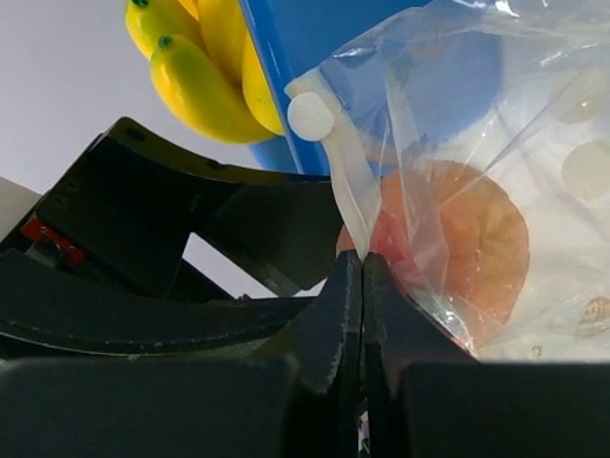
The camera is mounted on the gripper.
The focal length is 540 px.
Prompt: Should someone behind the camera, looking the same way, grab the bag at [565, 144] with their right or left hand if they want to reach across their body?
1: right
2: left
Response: 2

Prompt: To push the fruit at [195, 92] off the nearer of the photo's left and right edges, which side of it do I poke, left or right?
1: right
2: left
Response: 1

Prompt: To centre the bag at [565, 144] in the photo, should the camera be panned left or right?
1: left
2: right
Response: 2

